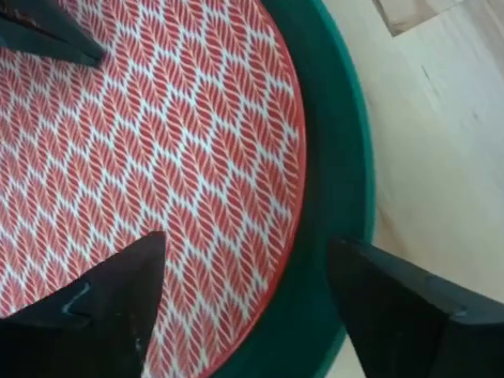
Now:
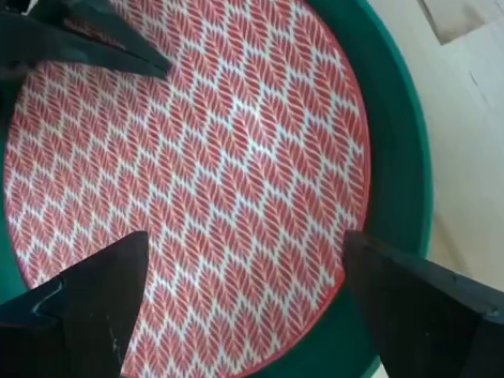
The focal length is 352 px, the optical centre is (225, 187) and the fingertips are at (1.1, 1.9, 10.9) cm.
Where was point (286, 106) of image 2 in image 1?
[222, 92]
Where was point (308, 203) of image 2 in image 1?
[244, 197]
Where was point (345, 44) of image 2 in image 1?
[281, 23]
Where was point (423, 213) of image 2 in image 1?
[365, 202]
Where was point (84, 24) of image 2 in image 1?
[14, 8]
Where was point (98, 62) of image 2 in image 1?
[21, 47]
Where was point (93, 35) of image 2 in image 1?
[21, 20]
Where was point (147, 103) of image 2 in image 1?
[79, 94]
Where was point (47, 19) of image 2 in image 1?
out of view
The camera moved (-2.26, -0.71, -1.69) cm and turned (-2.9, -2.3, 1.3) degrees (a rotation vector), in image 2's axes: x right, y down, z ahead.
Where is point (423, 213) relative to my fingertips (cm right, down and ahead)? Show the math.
Match in image 1: (365, 202)
Lens distortion: small
Corrected for the turn = (365, 202) rotated by (2.9, 2.3, -1.3) degrees = (382, 181)
Shift in x = 382 - 423 = -41 px
Pixels from centre = 382 - 225 = 157 px
Depth = (focal length * move right - pixels from centre * move ahead) / shift = (352 * (-2.26) - 157 * (-1.69)) / (-41) = (-795.52 - (-265.33)) / (-41) = -530.19 / (-41) = 12.9 cm
Right of the camera = (x - centre x) * depth / focal length = (423 - 225) * 12.9 / 352 = 7.3 cm
Down from the camera = (y - centre y) * depth / focal length = (213 - 187) * 12.9 / 352 = 1.0 cm
From the fingertips = (right, down, depth) - fingertips = (7.3, 1.0, 12.9) - (1.1, 1.9, 10.9) = (6.2, -0.9, 2.0) cm
Would closing now pinch that exact spot? no
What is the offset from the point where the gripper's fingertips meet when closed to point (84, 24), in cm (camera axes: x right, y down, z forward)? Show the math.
Match in image 1: (14, 8)
Lens distortion: small
Corrected for the turn = (14, 8) rotated by (2.9, 2.3, -1.3) degrees = (23, -6)
Shift in x = 23 - 84 = -61 px
Pixels from centre = 23 - 225 = -202 px
Depth = (focal length * move right - pixels from centre * move ahead) / shift = (352 * (-2.26) - (-202) * (-1.69)) / (-61) = (-795.52 - 341.38) / (-61) = -1136.9 / (-61) = 18.6 cm
Right of the camera ~ -7.6 cm
Down from the camera ~ -8.8 cm
From the fingertips = (right, down, depth) - fingertips = (-7.6, -8.8, 18.6) - (1.1, 1.9, 10.9) = (-8.7, -10.7, 7.7) cm
Would closing now pinch that exact spot? no
